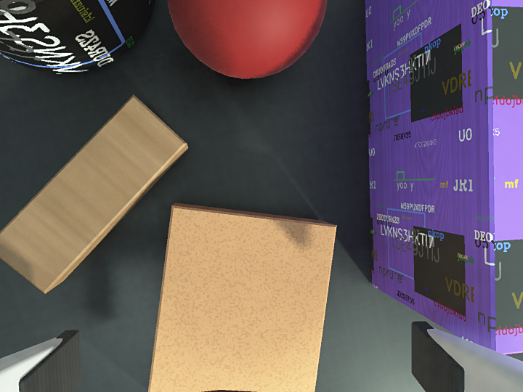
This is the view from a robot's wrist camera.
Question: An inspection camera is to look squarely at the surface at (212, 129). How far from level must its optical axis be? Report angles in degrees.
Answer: 90

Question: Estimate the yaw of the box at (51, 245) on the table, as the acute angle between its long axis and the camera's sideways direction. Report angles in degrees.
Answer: 47

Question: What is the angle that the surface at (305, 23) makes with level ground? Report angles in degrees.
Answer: 52

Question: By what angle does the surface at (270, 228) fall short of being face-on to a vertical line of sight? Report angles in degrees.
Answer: 0

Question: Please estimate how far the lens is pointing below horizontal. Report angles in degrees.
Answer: 81

